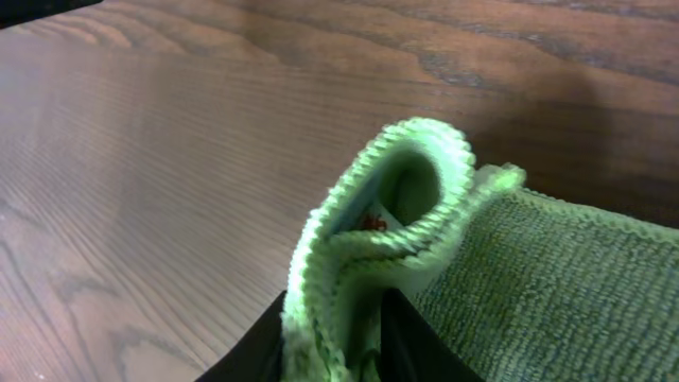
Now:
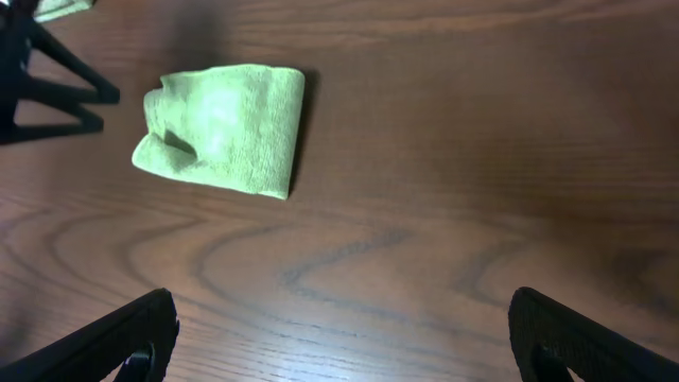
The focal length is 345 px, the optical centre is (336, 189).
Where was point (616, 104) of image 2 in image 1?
out of view
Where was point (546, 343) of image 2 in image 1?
on the gripper
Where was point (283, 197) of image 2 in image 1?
out of view
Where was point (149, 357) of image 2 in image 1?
on the gripper
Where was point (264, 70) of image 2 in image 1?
out of view
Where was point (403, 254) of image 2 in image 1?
out of view
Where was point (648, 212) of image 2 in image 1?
out of view
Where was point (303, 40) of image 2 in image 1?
out of view
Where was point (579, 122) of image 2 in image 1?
out of view
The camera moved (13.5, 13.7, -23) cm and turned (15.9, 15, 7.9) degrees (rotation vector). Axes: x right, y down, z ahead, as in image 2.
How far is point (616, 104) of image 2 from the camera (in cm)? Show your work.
Same point in image 1: out of view, so can't triangulate
Estimated depth ≈ 24.4 cm
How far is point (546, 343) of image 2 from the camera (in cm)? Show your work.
Same point in image 1: it moves with the camera, so can't triangulate
Estimated depth ≈ 7.6 cm
